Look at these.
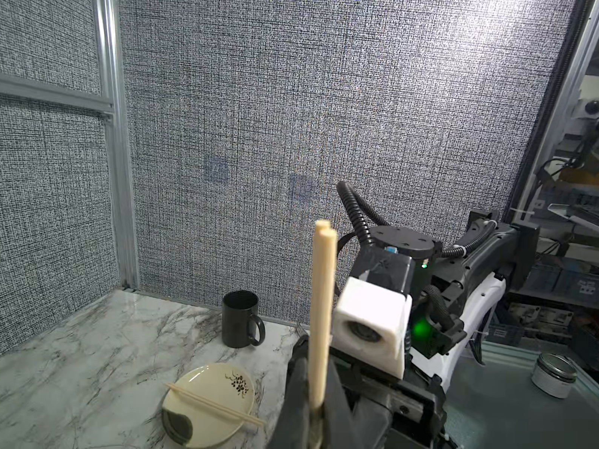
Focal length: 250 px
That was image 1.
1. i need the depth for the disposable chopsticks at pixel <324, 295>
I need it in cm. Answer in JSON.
{"answer_cm": 6.5}
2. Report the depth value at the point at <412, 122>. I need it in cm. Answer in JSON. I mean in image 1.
{"answer_cm": 56.8}
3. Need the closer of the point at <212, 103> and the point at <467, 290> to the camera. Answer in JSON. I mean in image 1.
{"answer": "point at <467, 290>"}
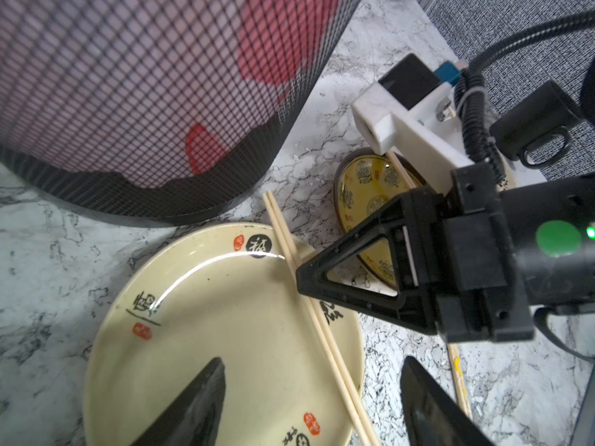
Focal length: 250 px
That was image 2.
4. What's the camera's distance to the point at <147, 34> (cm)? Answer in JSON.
{"answer_cm": 7.3}
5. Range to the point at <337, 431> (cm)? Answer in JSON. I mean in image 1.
{"answer_cm": 5.9}
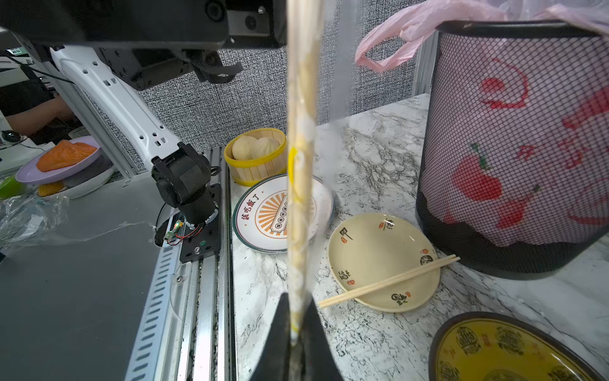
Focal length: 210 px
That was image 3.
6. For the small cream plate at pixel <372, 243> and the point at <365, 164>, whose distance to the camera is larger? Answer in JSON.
{"answer": "point at <365, 164>"}
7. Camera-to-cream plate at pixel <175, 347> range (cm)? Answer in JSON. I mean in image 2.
{"answer_cm": 14.0}
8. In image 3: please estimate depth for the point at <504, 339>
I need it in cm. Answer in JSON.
{"answer_cm": 23.0}
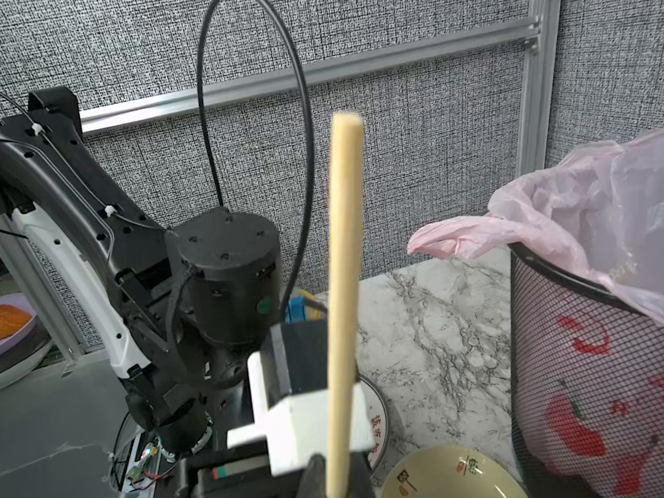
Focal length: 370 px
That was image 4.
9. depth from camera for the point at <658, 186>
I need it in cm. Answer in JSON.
{"answer_cm": 30.9}
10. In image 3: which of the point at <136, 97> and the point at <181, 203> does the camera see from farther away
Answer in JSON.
{"answer": "point at <181, 203>"}
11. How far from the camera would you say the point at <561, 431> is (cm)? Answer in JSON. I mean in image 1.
{"answer_cm": 45.6}
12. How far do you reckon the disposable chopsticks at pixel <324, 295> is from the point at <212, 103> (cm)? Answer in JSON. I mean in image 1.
{"answer_cm": 67.8}
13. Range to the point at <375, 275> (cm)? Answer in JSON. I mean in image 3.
{"answer_cm": 31.1}
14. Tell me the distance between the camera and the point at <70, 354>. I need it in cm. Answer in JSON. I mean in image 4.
{"answer_cm": 73.0}
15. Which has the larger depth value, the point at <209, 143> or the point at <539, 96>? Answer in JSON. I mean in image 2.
{"answer": "point at <539, 96>"}
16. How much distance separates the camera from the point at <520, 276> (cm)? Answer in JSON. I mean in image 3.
{"answer_cm": 27.3}
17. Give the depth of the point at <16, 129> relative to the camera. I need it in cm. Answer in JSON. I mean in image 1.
{"answer_cm": 50.9}
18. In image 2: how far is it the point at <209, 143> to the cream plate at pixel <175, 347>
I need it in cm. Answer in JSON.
{"answer_cm": 10.5}
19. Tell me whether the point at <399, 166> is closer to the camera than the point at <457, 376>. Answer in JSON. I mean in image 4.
{"answer": false}
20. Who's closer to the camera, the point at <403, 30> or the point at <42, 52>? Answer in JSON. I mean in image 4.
{"answer": "point at <42, 52>"}
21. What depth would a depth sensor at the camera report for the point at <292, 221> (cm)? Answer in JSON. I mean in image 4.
{"answer_cm": 78.5}
